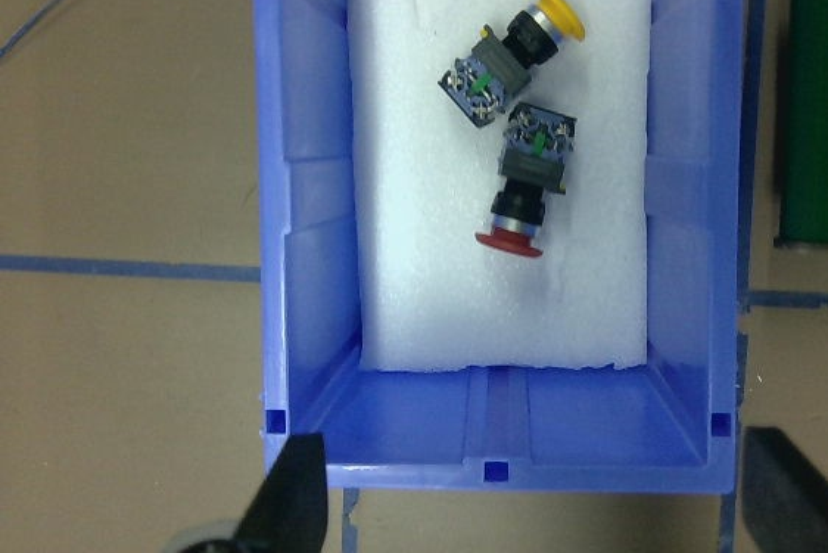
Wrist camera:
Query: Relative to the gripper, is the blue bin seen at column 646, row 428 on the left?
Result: No.
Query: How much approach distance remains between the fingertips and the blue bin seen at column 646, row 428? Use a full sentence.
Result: The forward offset of the blue bin seen at column 646, row 428 from the gripper's fingertips along the approach axis is 15.6 centimeters.
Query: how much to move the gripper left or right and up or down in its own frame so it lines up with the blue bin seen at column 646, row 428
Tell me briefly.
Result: The gripper should go 6.7 centimeters right and 6.7 centimeters down.
